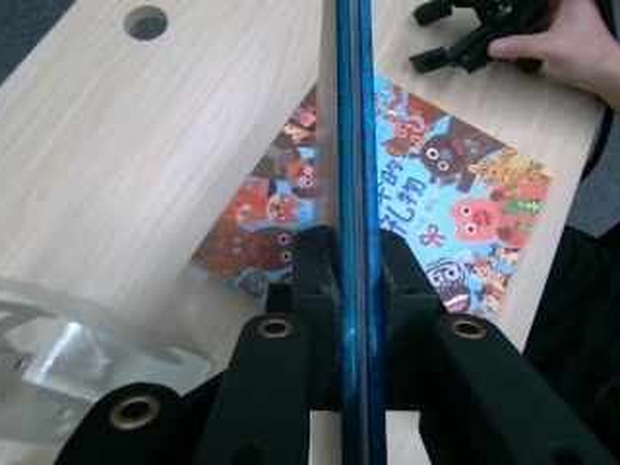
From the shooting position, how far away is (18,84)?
44.6 cm

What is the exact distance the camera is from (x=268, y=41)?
48.4 cm

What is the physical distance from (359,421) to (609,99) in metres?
0.502

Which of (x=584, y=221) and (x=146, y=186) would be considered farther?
(x=584, y=221)

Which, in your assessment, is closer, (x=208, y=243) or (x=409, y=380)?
(x=409, y=380)

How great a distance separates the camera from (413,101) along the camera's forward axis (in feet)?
1.434

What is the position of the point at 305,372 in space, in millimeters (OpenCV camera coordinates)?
(-1, 21, 62)

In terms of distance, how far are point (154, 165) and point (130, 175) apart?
2.5 centimetres

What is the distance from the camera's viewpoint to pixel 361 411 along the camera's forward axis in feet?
0.247

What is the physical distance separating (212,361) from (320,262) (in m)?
0.321

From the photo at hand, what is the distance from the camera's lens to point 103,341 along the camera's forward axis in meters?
0.376

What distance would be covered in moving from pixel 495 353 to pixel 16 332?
43.0cm

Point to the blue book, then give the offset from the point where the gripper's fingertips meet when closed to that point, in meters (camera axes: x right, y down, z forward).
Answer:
[353,146], offset (0.000, -0.026, -0.024)

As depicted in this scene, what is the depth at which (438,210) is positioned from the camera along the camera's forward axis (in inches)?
15.80

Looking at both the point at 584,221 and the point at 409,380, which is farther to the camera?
the point at 584,221

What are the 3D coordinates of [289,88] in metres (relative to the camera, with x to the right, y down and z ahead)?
(-0.023, -0.161, 0.468)

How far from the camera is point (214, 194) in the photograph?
42.6 centimetres

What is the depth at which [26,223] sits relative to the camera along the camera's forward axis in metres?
0.404
